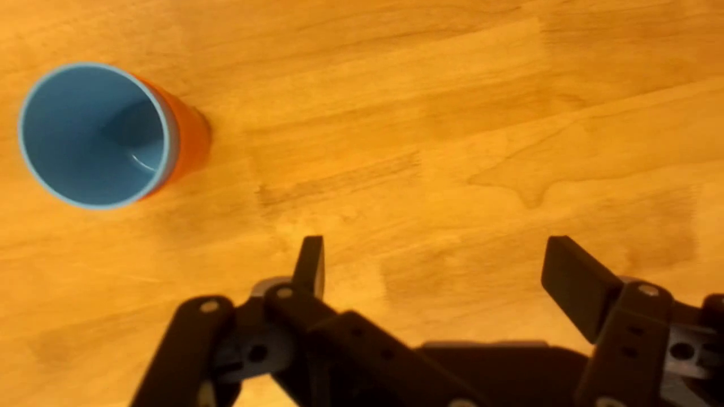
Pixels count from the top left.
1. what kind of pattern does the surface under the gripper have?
wood grain
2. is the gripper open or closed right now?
The gripper is open.
3. what's the real distance the blue cup at (85,135) to the spot at (138,169)
Round it. Reply in plain English.
Best guess: 6 cm.
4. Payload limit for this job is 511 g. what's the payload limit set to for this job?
The payload limit is 511 g.
5. At what distance from the camera does the blue cup at (85,135) appear? Round it. Reply in plain English.
It's roughly 25 cm from the lens.
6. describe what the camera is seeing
A cup that is orange outside and blue inside sits at the upper left of a wooden surface, with dark gripper fingers along the bottom of the view.
